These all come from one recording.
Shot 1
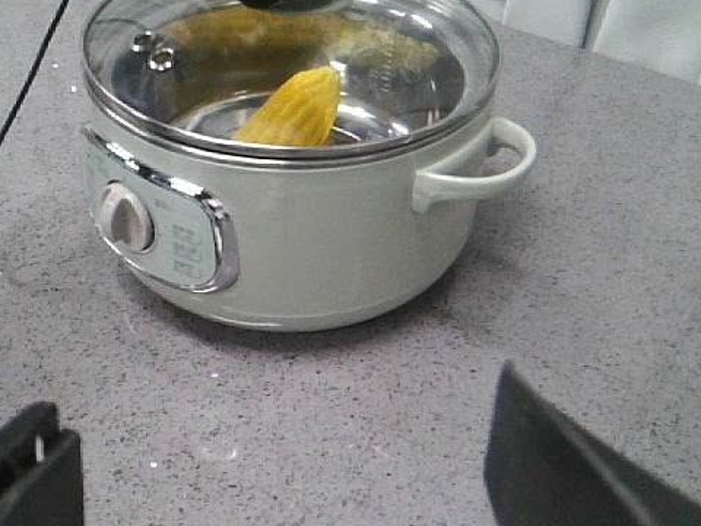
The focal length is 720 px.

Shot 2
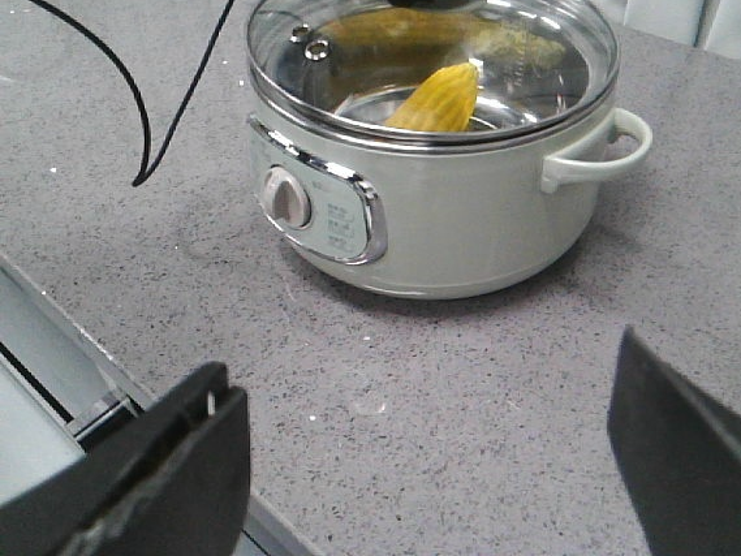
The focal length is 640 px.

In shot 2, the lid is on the right.
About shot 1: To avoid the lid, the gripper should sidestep right.
